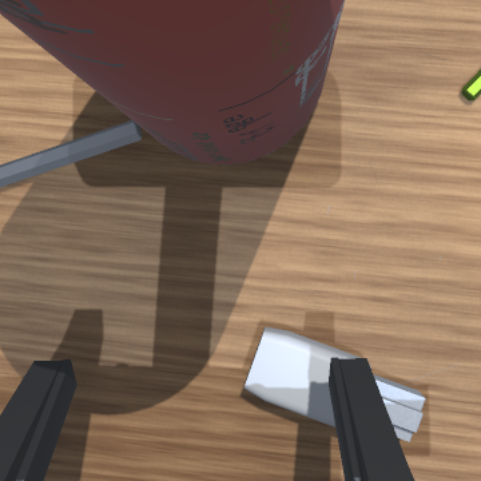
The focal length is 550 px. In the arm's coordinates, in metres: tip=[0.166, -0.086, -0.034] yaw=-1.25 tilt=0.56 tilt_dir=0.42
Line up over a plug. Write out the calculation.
Plug: at (305, 381)
Going straight down, the gripper lands at: (219, 343)
Offset right in the picture: about 0.023 m
Offset up in the picture: about -0.008 m
Picture right, in the arm's axes = (cos(yaw), sin(yaw)) = (cos(-1.25), sin(-1.25)) = (0.315, -0.949)
Picture up, in the arm's axes = (-sin(yaw), cos(yaw)) = (0.949, 0.315)
Move = offset right * picture right + offset up * picture up = 0.023 * (0.315, -0.949) + (-0.008) * (0.949, 0.315) = (0.000, -0.024) m
Goal = tip + move = (0.166, -0.086) + (0.000, -0.024) = (0.166, -0.110) m
Distance to move = sqrt(0.000^2 + (-0.024)^2) = 0.024 m
Lined up to begin with (within 0.02 m)? 0.024 >= 0.02, so no
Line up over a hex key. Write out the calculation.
Hex key: at (18, 173)
Going straight down, the gripper lands at: (219, 343)
Offset right in the picture: about -0.052 m
Offset up in the picture: about 0.046 m
Picture right, in the arm's axes = (cos(yaw), sin(yaw)) = (cos(-1.25), sin(-1.25)) = (0.315, -0.949)
Picture up, in the arm's axes = (-sin(yaw), cos(yaw)) = (0.949, 0.315)
Move = offset right * picture right + offset up * picture up = -0.052 * (0.315, -0.949) + 0.046 * (0.949, 0.315) = (0.027, 0.064) m
Goal = tip + move = (0.166, -0.086) + (0.027, 0.064) = (0.193, -0.022) m
Distance to move = sqrt(0.027^2 + 0.064^2) = 0.069 m
Lined up to begin with (within 0.02 m)? 0.069 >= 0.02, so no
